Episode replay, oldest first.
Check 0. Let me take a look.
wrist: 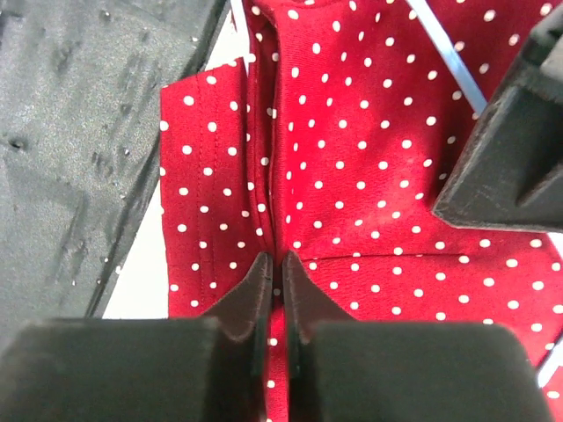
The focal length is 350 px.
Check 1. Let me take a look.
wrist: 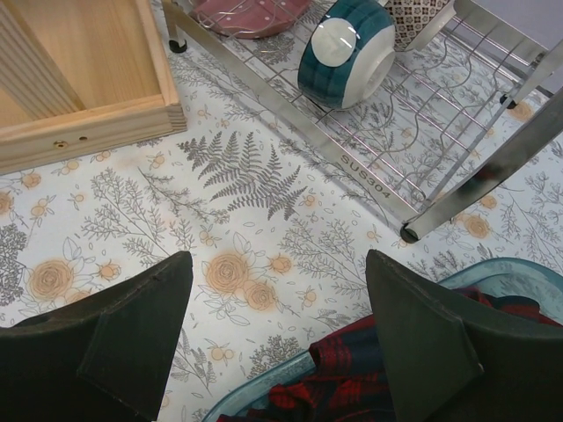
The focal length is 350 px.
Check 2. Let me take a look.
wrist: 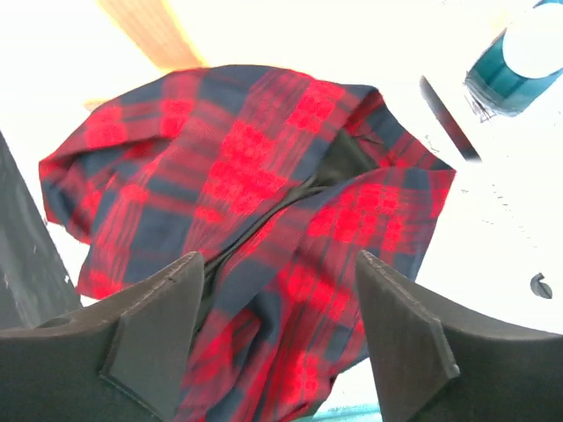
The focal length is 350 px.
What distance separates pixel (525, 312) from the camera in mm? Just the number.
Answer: 319
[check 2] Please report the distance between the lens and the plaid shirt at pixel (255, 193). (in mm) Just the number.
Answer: 275
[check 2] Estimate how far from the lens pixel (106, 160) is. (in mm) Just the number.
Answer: 327
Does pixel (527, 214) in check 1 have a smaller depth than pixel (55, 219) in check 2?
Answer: no
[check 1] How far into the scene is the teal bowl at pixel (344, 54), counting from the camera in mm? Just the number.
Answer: 318
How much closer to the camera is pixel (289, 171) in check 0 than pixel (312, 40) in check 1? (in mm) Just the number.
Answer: 186
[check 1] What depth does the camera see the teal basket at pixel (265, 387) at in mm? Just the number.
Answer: 242
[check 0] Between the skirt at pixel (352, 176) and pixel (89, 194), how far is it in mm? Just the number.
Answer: 107
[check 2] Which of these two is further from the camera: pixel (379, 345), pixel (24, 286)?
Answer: pixel (24, 286)
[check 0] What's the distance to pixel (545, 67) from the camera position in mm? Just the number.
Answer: 72
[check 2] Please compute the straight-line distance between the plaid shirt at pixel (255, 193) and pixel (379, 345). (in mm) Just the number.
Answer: 181
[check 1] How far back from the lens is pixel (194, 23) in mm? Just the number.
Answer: 384
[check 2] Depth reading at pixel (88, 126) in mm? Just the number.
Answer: 306
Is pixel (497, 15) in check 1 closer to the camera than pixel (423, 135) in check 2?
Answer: no
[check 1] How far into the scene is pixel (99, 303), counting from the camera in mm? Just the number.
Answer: 88
